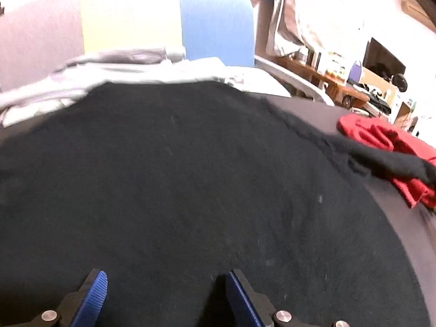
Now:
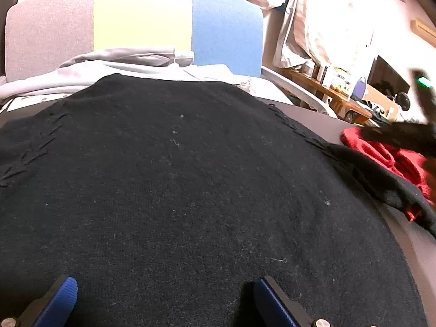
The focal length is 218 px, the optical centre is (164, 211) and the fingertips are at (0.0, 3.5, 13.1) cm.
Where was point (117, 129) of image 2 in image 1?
[111, 138]
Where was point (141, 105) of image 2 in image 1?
[130, 113]
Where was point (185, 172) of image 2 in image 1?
[177, 177]
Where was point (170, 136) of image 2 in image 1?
[162, 141]
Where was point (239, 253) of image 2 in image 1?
[228, 254]
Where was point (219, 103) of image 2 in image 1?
[210, 103]
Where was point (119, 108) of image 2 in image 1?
[112, 117]
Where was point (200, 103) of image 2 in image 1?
[192, 104]
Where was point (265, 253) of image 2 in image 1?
[253, 254]
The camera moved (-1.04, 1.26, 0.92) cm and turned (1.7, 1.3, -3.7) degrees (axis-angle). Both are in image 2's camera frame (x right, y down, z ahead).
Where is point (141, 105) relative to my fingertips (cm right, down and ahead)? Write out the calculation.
In image 1: (130, 113)
Lens distortion: too large to triangulate
Depth by eye ≈ 22.1 cm
Right of the camera ≈ -2.6 cm
Down from the camera ≈ -11.8 cm
From the fingertips = (right, down, depth) − fingertips = (-2.6, -11.8, 22.1) − (0.0, 3.5, 13.1) = (-2.6, -15.3, 9.0) cm
Between the fingers? no
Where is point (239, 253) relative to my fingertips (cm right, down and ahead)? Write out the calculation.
In image 1: (228, 254)
Lens distortion: too large to triangulate
Depth by eye ≈ 12.9 cm
Right of the camera ≈ 4.7 cm
Down from the camera ≈ 2.6 cm
From the fingertips = (right, down, depth) − fingertips = (4.7, 2.6, 12.9) − (0.0, 3.5, 13.1) = (4.7, -0.9, -0.2) cm
Between the fingers? maybe
